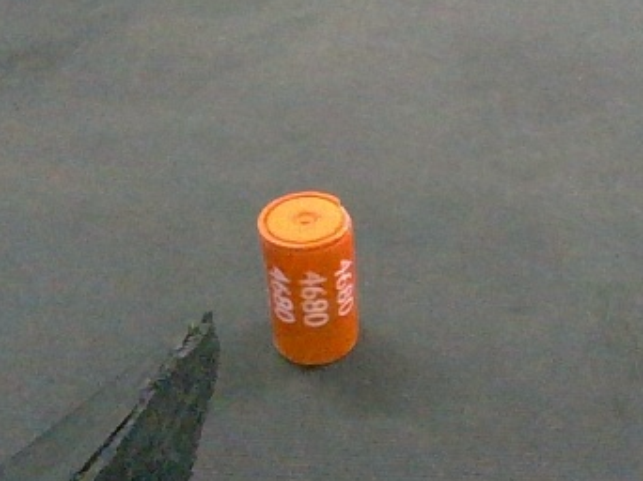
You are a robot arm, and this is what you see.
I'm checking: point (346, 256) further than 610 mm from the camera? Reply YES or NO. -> NO
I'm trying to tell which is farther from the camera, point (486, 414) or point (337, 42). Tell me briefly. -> Point (337, 42), by depth.
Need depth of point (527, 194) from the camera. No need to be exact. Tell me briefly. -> It's 527 mm away.
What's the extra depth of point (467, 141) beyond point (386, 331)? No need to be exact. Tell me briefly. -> Depth difference is 173 mm.
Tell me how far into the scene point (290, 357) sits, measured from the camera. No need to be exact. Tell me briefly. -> Looks like 403 mm.
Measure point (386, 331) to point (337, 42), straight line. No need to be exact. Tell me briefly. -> Best guess: 452 mm.
